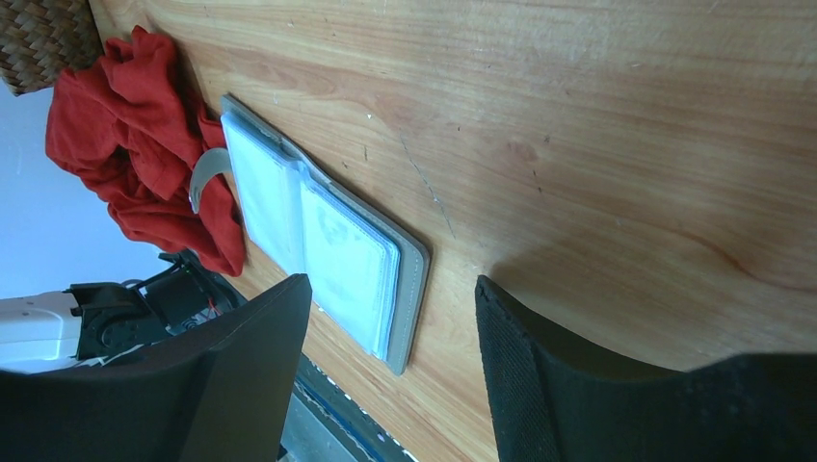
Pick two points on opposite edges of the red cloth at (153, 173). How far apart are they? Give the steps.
True size ~ 18.5 cm
Edges: (92, 67), (208, 268)
Size in the image = sqrt((208 - 92)**2 + (268 - 67)**2) = 232 px
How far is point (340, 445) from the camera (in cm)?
44.3
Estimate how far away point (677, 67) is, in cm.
8.0
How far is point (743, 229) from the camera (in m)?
0.085
